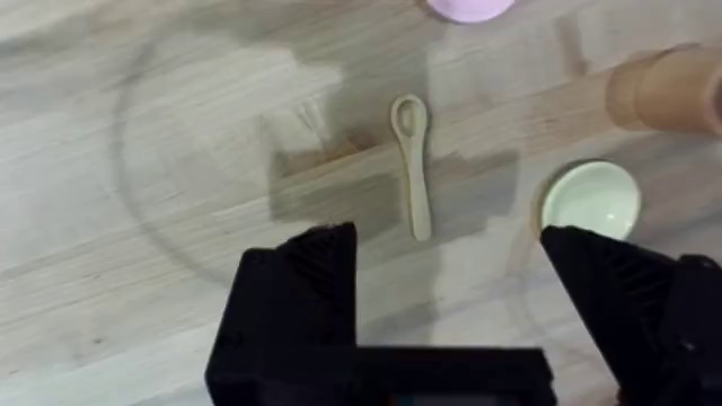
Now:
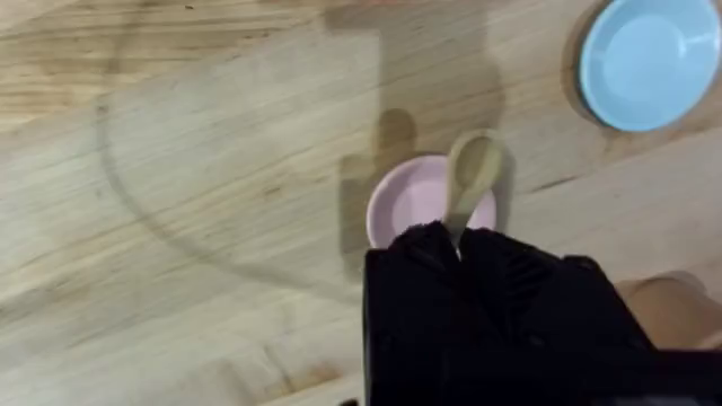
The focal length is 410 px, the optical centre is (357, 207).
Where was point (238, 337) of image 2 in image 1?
[278, 90]
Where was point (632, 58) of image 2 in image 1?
out of view
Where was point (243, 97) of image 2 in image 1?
out of view
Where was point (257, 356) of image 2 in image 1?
[296, 115]
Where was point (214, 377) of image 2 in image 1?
[251, 137]
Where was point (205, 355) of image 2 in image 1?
[244, 110]
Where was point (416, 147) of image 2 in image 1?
out of view
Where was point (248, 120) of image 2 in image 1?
out of view
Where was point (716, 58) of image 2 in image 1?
out of view
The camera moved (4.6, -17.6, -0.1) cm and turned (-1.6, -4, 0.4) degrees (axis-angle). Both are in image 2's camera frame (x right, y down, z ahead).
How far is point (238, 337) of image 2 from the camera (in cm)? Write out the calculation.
Same point in image 1: (278, 90)
Lens distortion: small
With the camera's turn undone = (278, 90) rotated by (1.6, 4, -0.4) degrees = (306, 79)
Parallax in y = 79 − 337 = -258 px
Pixels from centre = 79 − 207 = -128 px
Depth = (focal length × move down − pixels from centre × move ahead) ÷ parallax = (410 × (-17.6) − (-128) × (-0.1)) ÷ (-258) = (-7216 − 12.8) ÷ (-258) = -7228.8 ÷ (-258) = 28.0 cm
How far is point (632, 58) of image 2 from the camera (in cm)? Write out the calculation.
Same point in image 1: out of view, so can't triangulate
Depth ≈ 23.4 cm
